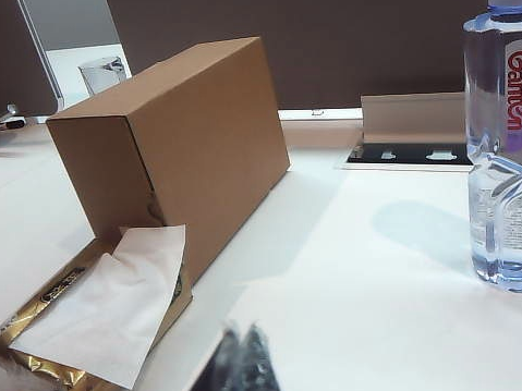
If you read the photo like a line of English text, does the tissue pack come before or after the middle?
Answer:
Before
Which sideways direction, right or left, would bring the gripper nearer to the tissue pack as the camera sees it?
Answer:
Left
